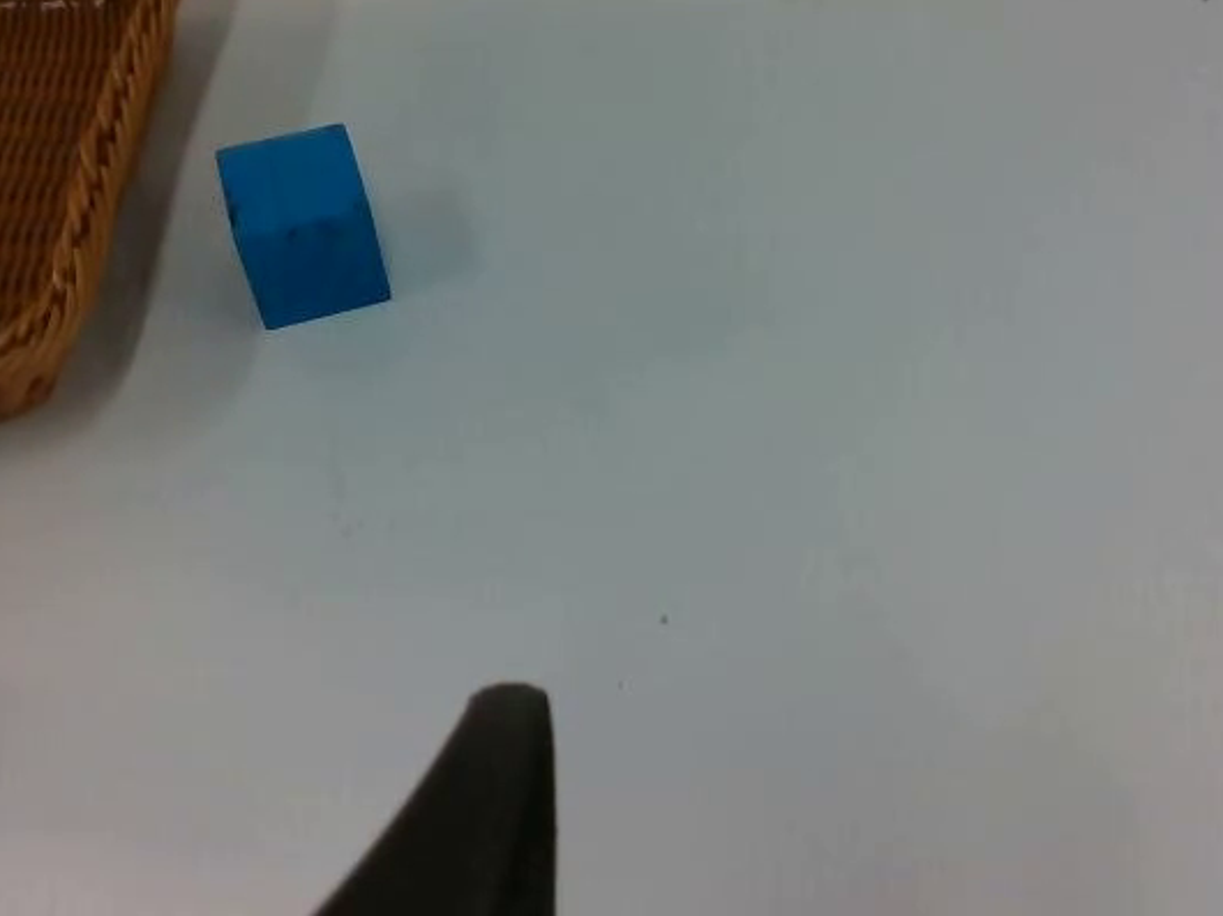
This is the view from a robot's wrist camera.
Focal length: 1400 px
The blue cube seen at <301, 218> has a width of 47 millimetres.
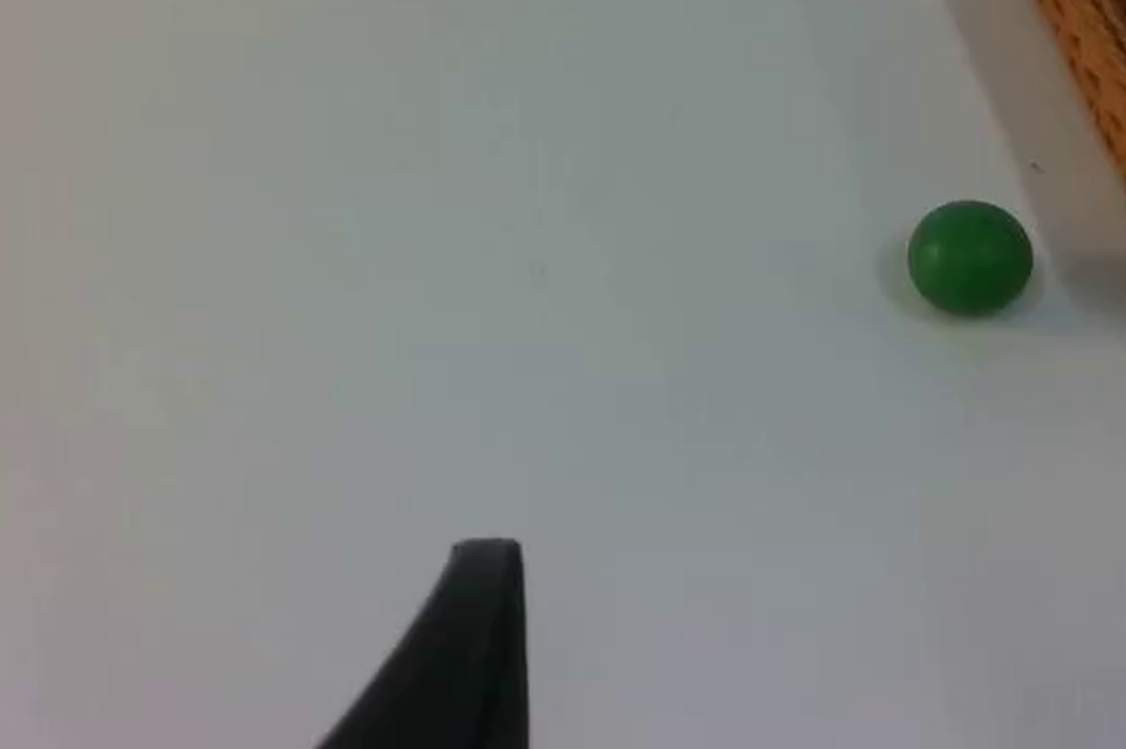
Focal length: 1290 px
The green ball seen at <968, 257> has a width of 42 millimetres.
